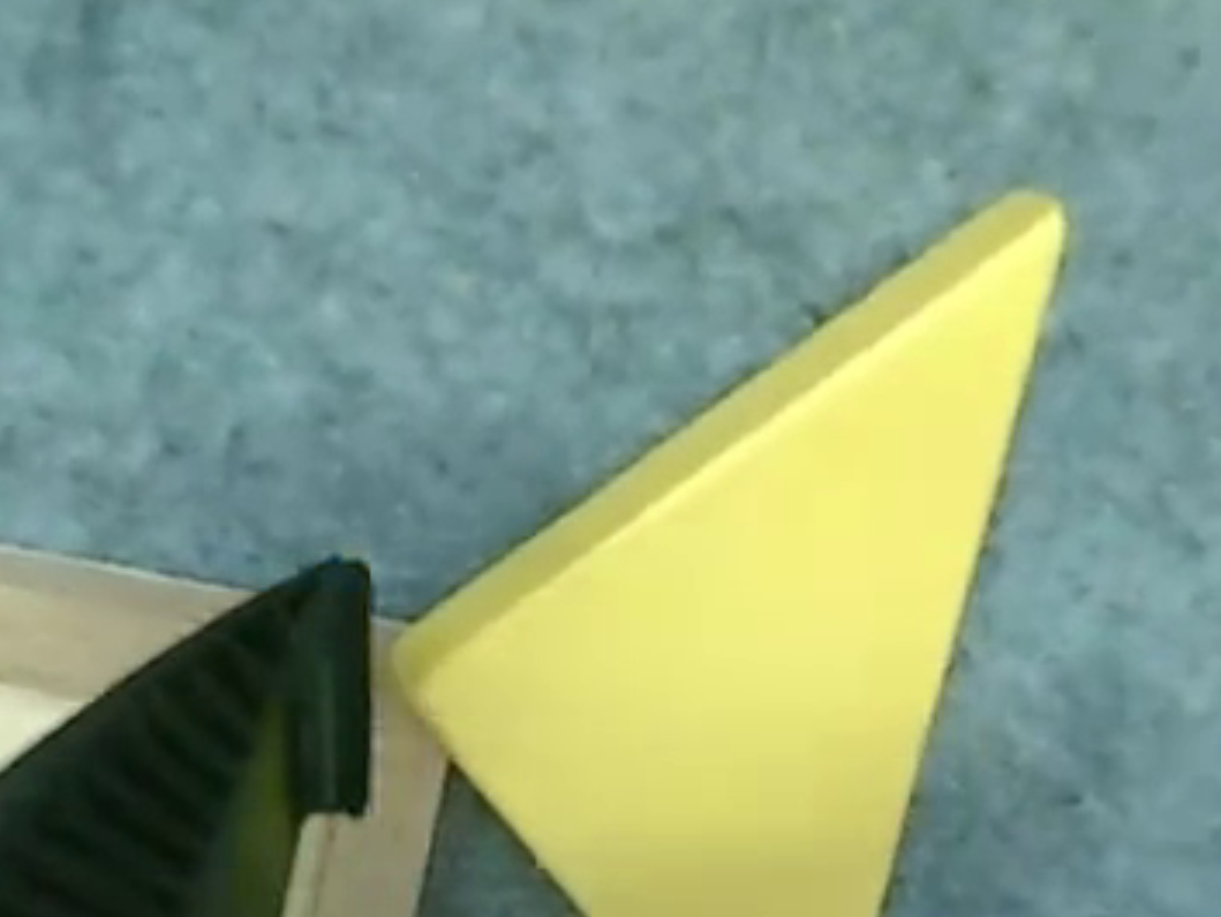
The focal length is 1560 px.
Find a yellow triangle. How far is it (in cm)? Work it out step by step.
Pixel: (690, 686)
Edges: (510, 556), (943, 677)
Apparent size = √((943 - 510)² + (677 - 556)²) = 450 px
Actual size ≈ 4.1 cm
Depth = focal length · actual size / apparent size = 1560 · 4.1 / 450 = 14.2 cm
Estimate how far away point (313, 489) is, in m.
0.146
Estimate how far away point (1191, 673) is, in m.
0.146
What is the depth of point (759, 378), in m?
0.139
